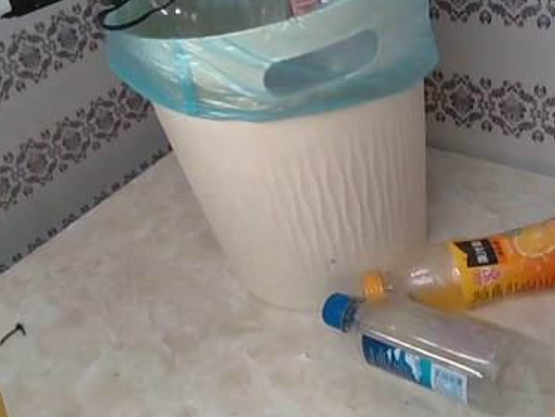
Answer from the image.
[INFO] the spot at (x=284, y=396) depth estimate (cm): 51.1
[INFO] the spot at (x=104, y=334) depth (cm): 61.8
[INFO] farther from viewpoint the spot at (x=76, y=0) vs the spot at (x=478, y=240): spot at (x=76, y=0)
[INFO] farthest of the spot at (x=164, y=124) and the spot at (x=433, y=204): spot at (x=433, y=204)
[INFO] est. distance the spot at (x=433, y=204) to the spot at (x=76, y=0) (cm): 54.5
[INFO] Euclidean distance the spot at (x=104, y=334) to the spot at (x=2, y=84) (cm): 36.4
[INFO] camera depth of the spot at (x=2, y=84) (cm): 74.7
